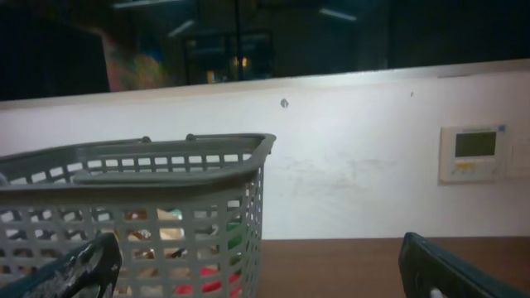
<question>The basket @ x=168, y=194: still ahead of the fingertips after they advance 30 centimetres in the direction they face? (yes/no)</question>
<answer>no</answer>
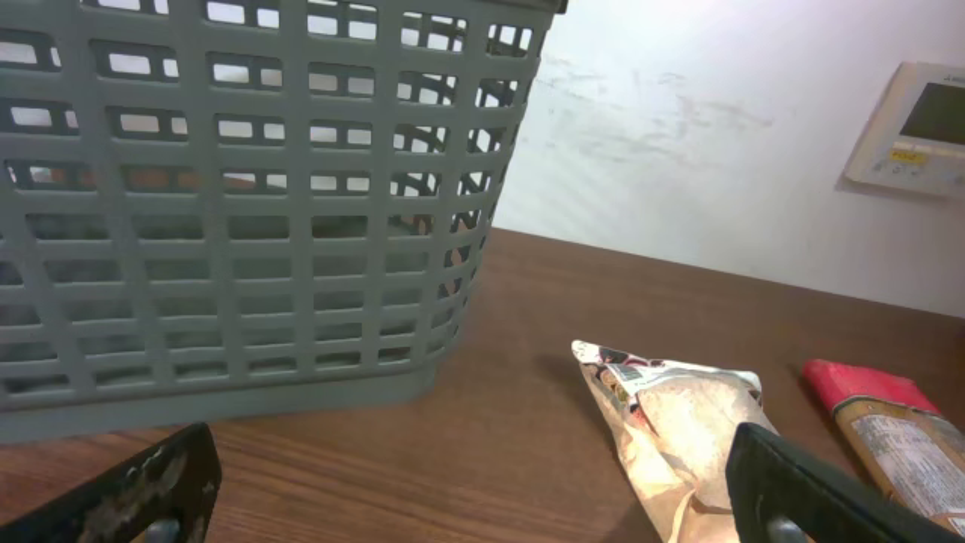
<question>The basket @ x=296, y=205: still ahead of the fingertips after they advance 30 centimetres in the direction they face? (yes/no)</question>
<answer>no</answer>
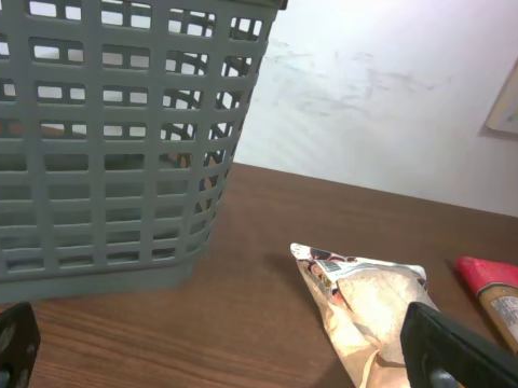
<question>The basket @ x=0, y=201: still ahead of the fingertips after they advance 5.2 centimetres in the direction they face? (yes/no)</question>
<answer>yes</answer>
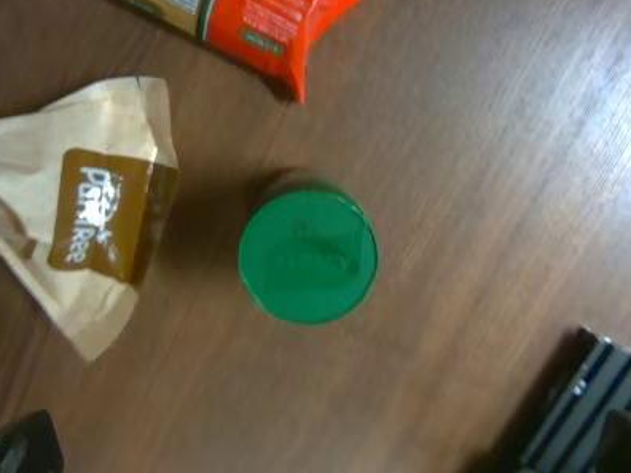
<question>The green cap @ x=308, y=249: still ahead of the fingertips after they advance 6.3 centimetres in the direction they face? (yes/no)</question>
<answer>yes</answer>
